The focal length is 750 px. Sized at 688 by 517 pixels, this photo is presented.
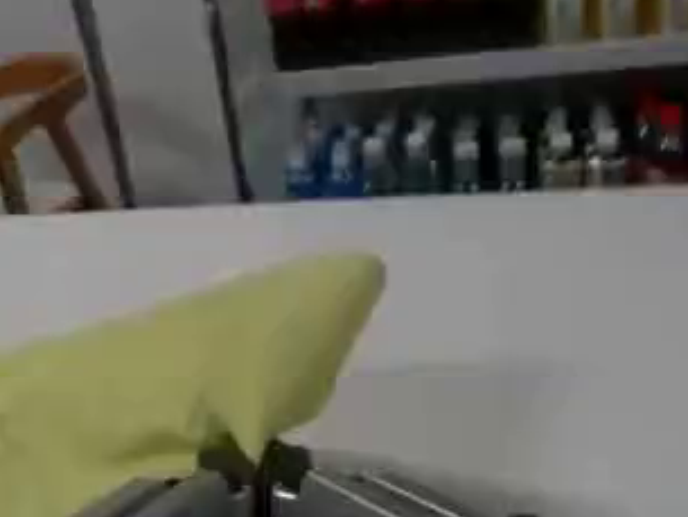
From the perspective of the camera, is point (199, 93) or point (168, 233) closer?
point (168, 233)

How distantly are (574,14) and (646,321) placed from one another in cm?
89.4

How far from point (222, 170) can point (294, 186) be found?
71.5 centimetres

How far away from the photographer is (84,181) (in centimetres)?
159.6

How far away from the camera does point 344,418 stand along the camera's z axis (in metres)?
0.343

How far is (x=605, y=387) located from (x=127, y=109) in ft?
6.167

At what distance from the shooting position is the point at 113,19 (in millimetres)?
1907

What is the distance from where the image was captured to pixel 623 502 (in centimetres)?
28.4

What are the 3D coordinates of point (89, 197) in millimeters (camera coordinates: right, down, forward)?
(-568, -136, 1607)

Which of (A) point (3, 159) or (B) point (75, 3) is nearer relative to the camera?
(A) point (3, 159)

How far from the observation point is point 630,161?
1255 millimetres

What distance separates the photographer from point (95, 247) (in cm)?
55.7

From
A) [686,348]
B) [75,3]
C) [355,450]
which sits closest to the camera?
[355,450]

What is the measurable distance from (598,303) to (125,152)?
6.033 ft

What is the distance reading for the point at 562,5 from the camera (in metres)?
1.172

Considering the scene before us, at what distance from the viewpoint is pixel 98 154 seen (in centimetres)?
209.7

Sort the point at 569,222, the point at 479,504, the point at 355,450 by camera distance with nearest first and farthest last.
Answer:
the point at 479,504 → the point at 355,450 → the point at 569,222

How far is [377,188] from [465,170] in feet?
0.493

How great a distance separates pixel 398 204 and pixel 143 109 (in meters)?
1.610

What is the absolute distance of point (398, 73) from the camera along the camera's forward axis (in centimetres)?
122.7

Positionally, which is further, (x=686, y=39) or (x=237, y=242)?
(x=686, y=39)

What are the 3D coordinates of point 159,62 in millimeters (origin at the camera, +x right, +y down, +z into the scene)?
(-488, -512, 1934)

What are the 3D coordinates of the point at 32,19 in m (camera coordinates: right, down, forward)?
(-0.846, -0.649, 1.957)
